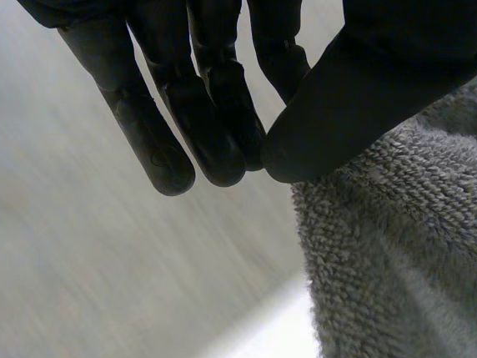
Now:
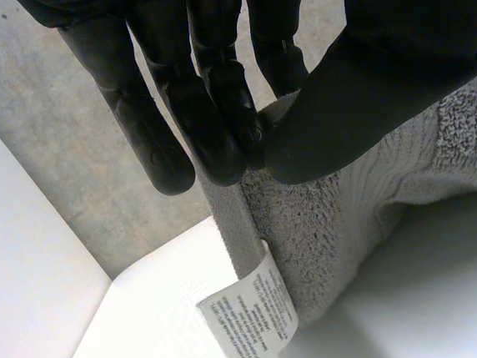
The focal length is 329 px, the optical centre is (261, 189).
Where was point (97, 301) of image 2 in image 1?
out of view
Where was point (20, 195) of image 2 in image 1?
out of view
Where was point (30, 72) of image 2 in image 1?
out of view
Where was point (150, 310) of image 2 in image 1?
out of view
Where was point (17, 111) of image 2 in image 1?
out of view
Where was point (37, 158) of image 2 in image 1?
out of view
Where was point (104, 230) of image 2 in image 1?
out of view
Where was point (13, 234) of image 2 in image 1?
out of view
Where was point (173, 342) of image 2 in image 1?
out of view
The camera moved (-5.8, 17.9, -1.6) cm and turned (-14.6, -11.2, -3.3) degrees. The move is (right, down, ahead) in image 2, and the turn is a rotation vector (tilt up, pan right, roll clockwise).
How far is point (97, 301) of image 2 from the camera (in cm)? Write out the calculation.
Same point in image 1: out of view, so can't triangulate
Depth by eye: about 53.7 cm
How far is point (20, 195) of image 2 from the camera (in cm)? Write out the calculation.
Same point in image 1: out of view, so can't triangulate
Depth by eye: about 52.2 cm
